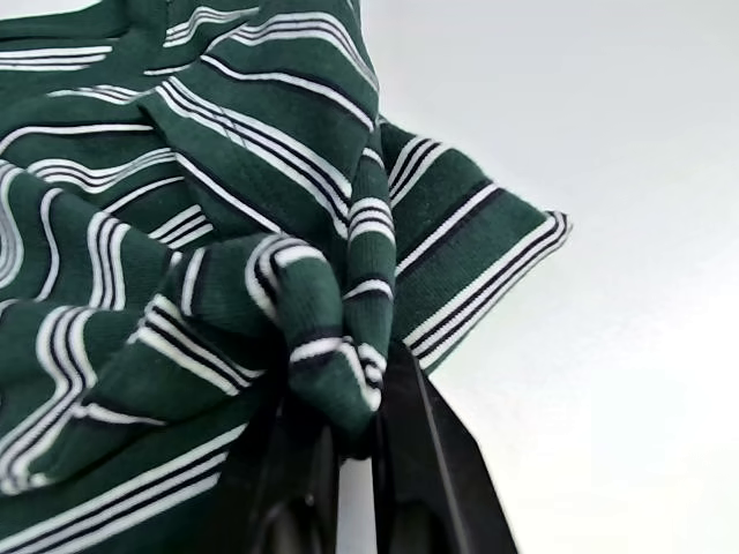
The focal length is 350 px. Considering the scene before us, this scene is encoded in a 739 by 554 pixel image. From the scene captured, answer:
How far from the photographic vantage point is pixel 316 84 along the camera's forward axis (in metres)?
0.099

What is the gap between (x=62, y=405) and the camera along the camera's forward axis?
91 millimetres

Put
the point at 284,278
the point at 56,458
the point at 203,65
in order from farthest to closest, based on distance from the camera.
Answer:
the point at 203,65 → the point at 56,458 → the point at 284,278

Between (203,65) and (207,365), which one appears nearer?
(207,365)

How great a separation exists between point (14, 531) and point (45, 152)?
4.83 inches

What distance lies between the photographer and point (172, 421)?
3.30 inches

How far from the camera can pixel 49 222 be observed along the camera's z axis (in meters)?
0.108

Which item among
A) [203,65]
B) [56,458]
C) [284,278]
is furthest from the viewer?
[203,65]

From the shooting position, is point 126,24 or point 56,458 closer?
point 56,458

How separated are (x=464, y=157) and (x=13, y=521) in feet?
0.508

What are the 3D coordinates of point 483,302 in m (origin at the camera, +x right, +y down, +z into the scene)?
(0.030, 0.000, 0.092)

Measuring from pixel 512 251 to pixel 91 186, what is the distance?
142 mm

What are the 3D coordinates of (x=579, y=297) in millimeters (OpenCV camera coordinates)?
(67, -1, 111)

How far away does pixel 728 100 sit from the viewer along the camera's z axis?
0.436ft

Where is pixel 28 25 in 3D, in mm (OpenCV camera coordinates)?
(-177, -144, 174)

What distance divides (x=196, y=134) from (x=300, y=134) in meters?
0.040

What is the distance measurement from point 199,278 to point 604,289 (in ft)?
0.385

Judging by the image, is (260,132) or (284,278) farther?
(260,132)

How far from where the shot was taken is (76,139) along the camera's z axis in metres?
0.132

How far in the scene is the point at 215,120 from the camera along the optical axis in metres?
0.113

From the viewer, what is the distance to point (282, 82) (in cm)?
10.3

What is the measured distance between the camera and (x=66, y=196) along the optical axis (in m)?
0.111
